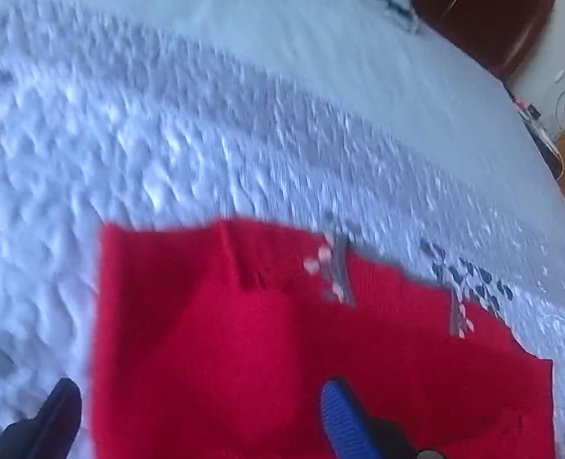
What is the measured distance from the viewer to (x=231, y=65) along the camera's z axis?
0.410m

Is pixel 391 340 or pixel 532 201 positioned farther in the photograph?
pixel 532 201

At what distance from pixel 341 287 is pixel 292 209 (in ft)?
0.246

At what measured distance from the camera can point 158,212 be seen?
241 mm

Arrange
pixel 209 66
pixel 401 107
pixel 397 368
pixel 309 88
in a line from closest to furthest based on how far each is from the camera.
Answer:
pixel 397 368
pixel 209 66
pixel 309 88
pixel 401 107

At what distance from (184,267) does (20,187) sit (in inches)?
4.41

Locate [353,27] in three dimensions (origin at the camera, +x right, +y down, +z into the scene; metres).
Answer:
(0.169, -0.431, 0.752)

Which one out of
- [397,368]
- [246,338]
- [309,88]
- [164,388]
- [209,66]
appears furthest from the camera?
[309,88]

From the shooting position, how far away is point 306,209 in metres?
0.331

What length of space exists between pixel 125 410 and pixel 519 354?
444mm

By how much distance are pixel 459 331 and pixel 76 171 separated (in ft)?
1.195

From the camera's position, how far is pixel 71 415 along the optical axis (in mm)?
87

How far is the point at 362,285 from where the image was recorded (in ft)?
1.021

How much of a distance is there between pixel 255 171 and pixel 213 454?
0.221m

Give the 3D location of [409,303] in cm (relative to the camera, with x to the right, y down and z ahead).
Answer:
(11.6, 6.3, 33.4)

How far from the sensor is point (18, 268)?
168 mm

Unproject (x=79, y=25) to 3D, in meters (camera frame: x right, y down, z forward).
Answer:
(-0.192, -0.217, 0.322)

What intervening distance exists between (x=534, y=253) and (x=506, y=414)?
0.379 m

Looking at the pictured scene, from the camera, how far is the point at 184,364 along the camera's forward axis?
0.598 ft

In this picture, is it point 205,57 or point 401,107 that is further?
point 401,107

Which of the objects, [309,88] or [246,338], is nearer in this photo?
[246,338]

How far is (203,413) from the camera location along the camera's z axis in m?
0.173

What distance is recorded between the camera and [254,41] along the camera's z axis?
48.7cm
